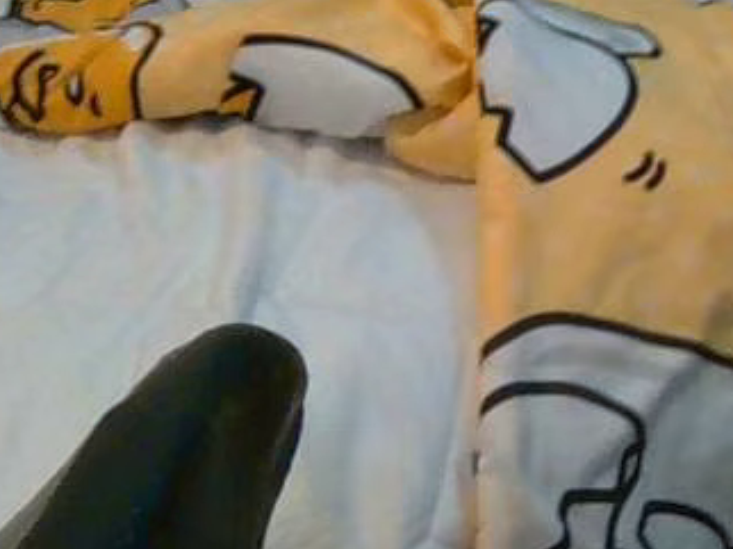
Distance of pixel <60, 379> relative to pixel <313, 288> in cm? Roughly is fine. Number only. 11
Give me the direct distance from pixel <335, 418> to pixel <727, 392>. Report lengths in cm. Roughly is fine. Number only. 18
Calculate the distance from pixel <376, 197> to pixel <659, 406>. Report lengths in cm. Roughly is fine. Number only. 18
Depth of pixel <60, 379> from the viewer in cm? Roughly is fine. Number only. 37
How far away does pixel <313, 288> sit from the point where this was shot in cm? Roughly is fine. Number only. 42
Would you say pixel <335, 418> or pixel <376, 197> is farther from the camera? pixel <376, 197>
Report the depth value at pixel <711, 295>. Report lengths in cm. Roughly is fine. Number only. 40
